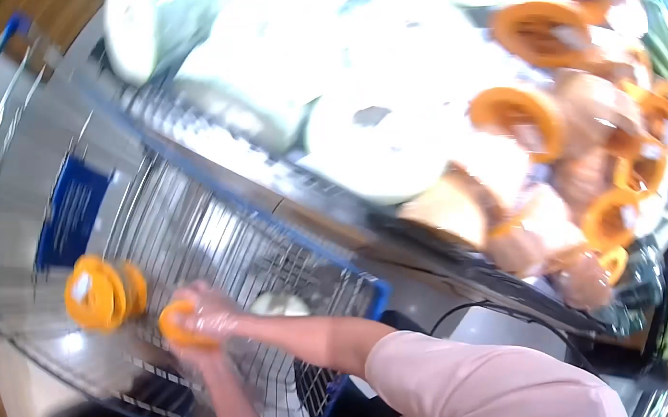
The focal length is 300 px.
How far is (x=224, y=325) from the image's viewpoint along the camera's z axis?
0.428m

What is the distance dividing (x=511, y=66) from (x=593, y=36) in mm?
168

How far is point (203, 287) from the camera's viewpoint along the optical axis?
1.687 ft

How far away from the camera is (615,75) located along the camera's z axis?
307mm

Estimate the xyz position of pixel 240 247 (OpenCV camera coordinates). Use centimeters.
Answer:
(-25.2, 10.2, 75.5)

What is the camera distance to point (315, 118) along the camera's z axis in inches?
13.74

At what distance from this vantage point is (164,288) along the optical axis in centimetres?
68.3

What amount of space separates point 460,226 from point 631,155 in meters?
0.485

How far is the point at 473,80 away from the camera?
383mm

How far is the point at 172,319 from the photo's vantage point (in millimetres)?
452

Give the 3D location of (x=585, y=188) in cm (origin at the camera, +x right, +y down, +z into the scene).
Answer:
(45.5, -3.9, 39.2)

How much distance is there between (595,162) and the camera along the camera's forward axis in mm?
358

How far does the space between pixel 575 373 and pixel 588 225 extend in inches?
17.12

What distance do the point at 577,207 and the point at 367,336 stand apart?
0.448 m

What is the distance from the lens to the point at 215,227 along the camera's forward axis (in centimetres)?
72.9

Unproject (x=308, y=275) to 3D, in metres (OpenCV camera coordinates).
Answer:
(-0.069, 0.176, 0.763)
